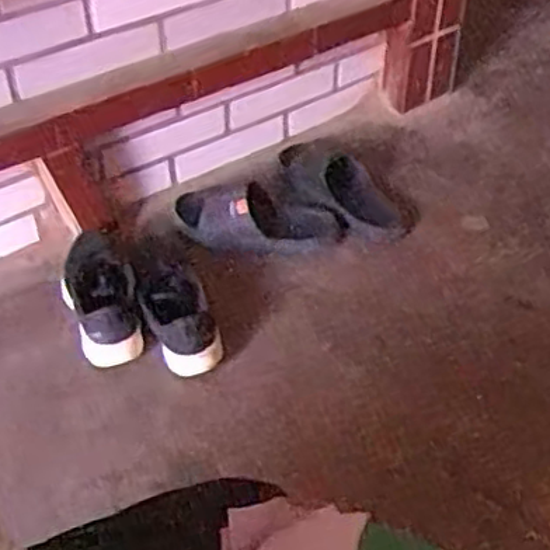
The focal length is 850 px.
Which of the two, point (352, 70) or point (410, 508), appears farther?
point (352, 70)

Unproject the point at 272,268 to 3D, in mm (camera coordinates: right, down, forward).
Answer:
(-3, -11, 1390)

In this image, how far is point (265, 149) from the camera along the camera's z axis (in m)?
1.56

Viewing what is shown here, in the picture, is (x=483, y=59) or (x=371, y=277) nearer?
(x=371, y=277)

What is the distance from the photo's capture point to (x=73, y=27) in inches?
46.69

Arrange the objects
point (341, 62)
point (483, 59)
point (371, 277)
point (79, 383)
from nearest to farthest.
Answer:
point (79, 383) < point (371, 277) < point (341, 62) < point (483, 59)

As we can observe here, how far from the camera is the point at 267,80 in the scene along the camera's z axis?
4.682 ft

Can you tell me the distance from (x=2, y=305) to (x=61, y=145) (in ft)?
0.87

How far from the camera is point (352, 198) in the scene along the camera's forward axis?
4.746 ft

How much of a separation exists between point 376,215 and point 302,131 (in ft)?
0.82

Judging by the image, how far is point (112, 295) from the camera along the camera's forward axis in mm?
1230

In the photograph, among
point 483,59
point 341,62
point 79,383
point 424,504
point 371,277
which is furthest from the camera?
point 483,59

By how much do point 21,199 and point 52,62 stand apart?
218 millimetres

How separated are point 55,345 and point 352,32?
29.73 inches

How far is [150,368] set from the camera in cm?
122.0

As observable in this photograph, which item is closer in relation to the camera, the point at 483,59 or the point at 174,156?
the point at 174,156

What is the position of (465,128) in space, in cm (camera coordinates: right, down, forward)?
(40.7, -31.4, 181.1)

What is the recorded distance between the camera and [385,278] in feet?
4.53

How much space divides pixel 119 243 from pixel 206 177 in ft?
0.69

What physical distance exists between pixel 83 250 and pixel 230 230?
243 mm

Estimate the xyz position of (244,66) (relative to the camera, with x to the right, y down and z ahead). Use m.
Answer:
(-0.049, -0.340, 1.367)

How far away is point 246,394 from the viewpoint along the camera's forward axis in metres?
1.21

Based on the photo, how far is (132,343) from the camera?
1218mm
